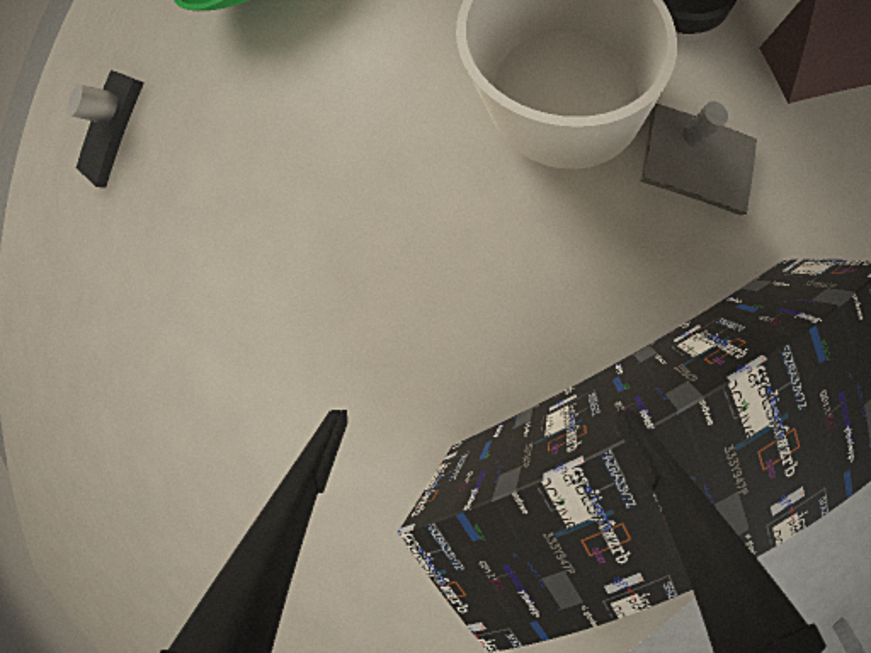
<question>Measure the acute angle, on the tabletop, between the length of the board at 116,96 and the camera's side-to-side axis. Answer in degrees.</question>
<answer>60 deg</answer>
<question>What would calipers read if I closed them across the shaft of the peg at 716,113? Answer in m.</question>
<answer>0.012 m</answer>
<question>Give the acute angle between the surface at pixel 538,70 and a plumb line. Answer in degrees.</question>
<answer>90 deg</answer>
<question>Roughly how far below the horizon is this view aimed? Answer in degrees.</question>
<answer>72 deg</answer>
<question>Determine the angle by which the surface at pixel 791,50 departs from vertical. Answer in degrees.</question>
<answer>0 deg</answer>
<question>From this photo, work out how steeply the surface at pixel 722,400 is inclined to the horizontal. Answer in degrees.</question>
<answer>1 deg</answer>
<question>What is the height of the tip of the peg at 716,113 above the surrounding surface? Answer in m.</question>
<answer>0.039 m</answer>
